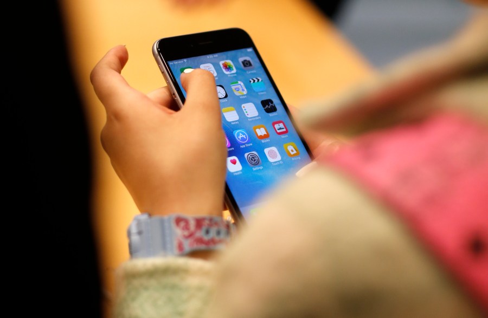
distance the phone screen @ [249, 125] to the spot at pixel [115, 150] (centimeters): 11.4
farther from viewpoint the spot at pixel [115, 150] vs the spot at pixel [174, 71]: spot at pixel [174, 71]
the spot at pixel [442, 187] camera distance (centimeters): 27.0
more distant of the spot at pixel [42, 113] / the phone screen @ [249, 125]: spot at pixel [42, 113]
